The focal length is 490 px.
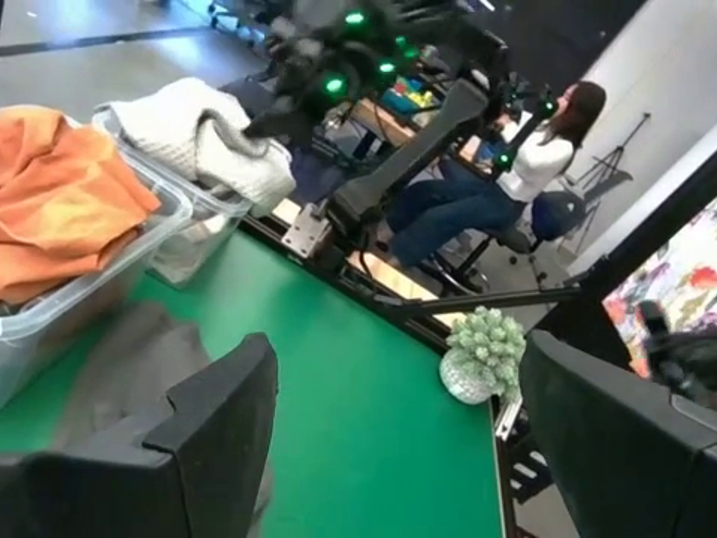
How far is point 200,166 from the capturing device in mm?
581

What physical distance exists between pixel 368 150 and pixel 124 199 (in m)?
2.665

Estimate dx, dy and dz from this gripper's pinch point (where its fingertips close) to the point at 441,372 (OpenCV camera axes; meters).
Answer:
(0.136, 0.162, 0.736)

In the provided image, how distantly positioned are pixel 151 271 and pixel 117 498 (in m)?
0.632

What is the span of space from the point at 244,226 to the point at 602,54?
161.51 inches

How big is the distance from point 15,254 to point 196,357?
8.80 inches

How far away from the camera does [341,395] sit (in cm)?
67.1

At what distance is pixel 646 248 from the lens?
0.720m

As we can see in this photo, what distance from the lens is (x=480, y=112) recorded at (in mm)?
707

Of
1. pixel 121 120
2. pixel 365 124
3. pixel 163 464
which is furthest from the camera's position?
pixel 365 124

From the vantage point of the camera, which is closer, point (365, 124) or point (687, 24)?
point (365, 124)

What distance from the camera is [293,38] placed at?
0.489 m

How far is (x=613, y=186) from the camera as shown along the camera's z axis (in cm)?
407.3

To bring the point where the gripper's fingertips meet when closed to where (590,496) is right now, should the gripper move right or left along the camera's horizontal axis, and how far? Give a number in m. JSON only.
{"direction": "right", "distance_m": 0.029}

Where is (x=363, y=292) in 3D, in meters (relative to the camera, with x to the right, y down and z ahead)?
(0.009, 0.040, 0.842)

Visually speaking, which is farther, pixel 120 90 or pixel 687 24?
pixel 687 24

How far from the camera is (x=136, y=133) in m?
0.550

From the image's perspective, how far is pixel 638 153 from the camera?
3982mm

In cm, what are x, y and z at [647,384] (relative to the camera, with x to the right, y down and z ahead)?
(4.7, 1.9, 7.8)

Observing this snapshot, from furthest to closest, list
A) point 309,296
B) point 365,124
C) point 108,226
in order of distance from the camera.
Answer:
1. point 365,124
2. point 309,296
3. point 108,226

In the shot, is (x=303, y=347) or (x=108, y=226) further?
(x=303, y=347)

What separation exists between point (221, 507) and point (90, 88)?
280.3cm

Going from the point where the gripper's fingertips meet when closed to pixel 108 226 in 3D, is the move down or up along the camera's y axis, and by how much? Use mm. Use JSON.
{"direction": "up", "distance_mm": 54}

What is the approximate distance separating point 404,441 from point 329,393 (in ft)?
0.417

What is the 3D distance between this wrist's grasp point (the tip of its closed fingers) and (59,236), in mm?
339

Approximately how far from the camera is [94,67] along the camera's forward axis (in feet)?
8.303

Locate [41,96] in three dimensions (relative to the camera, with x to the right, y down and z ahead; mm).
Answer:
(-1404, -763, 2108)
